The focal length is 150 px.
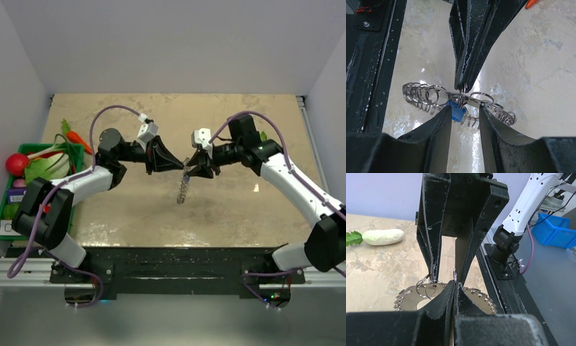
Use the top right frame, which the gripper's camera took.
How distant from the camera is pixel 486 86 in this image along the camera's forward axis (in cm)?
38.3

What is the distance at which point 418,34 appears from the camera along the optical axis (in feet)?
1.390

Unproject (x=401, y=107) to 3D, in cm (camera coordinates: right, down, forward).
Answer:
(-14.0, 4.9, 36.0)

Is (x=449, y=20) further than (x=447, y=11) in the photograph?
No

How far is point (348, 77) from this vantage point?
0.370m

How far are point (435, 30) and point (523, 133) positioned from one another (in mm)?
355

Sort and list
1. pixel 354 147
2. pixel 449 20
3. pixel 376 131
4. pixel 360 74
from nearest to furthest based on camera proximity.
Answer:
pixel 354 147 < pixel 449 20 < pixel 376 131 < pixel 360 74

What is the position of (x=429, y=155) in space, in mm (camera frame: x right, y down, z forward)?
(-13, 29, 63)

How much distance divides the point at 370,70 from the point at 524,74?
39.5cm

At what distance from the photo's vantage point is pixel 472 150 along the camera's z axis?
1.095 ft

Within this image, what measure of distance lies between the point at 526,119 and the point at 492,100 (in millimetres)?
95

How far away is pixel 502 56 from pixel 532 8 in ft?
0.682

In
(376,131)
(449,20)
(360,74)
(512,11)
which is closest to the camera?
(512,11)

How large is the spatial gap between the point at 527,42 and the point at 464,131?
30.6cm

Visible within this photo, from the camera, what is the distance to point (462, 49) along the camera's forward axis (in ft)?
0.444

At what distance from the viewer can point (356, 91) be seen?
0.363 m

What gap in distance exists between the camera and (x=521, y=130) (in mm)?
351

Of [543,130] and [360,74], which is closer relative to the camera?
[543,130]

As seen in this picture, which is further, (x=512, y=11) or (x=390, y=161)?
(x=512, y=11)

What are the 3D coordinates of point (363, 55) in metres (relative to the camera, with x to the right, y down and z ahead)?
(-0.248, -0.080, 0.393)

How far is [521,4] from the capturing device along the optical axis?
10.3cm

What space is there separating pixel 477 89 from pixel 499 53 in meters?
0.122

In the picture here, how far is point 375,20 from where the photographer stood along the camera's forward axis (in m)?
0.419
